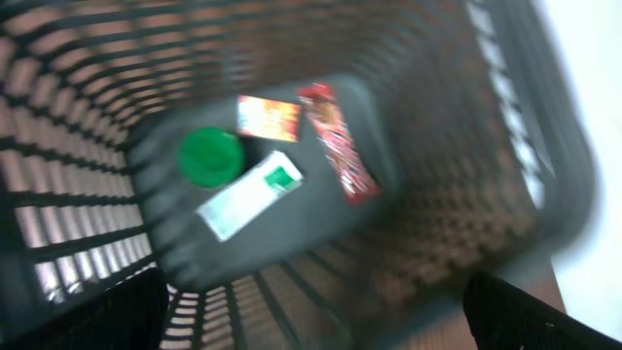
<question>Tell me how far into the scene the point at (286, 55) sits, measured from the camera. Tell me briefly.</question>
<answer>Somewhere near 368mm.</answer>
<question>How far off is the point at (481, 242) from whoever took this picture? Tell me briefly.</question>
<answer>Approximately 306mm.</answer>
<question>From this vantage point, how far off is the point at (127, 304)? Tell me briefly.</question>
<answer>Maybe 80mm.</answer>
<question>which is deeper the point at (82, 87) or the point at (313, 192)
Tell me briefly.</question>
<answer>The point at (313, 192) is deeper.</answer>
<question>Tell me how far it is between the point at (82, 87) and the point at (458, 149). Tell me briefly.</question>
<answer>About 390mm, straight-line.</answer>
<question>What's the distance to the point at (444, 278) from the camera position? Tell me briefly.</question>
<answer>268mm from the camera.</answer>
